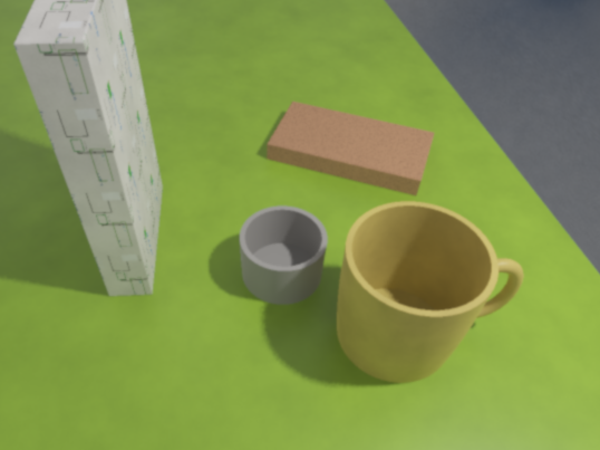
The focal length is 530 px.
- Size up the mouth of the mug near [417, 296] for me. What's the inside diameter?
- 9 cm.
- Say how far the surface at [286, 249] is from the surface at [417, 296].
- 12 cm.
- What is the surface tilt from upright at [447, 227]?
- 0°.
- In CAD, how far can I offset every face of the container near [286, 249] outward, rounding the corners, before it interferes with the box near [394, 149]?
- 10 cm.
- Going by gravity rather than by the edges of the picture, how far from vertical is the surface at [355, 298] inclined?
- 1°.
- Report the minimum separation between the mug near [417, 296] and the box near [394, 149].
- 12 cm.
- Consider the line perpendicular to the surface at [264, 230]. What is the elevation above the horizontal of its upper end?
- 1°.
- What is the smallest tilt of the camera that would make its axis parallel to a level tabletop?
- 46°.
